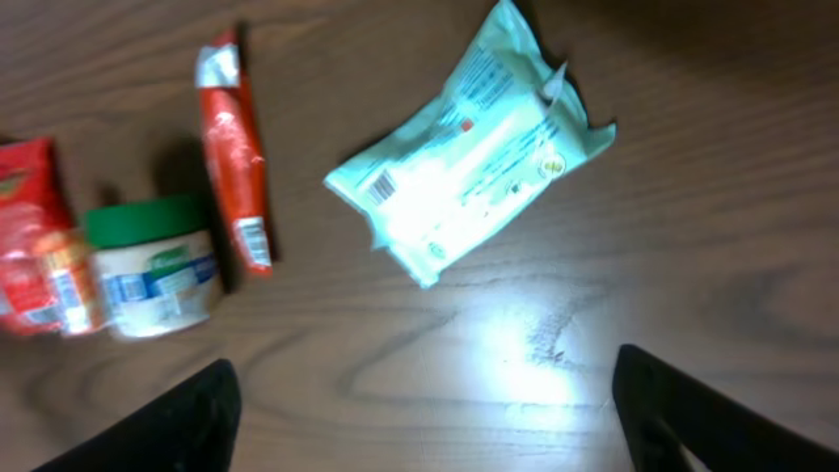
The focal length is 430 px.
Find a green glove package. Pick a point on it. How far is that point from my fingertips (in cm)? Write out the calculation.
Where the fingertips would meet: pixel (414, 390), depth ≈ 9.5 cm
Green glove package: pixel (447, 178), depth ≈ 21.9 cm
Forward = object depth − fingertip depth = 21.9 − 9.5 = 12.4 cm
Right of the fingertips ≈ 1.7 cm
Down from the fingertips ≈ -6.3 cm
Distance = √(forward² + right² + down²) = √(12.4² + 1.7² + (-6.3)²) = 14.0 cm
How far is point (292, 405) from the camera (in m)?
0.316
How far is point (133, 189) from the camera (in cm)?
32.0
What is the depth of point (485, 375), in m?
0.255
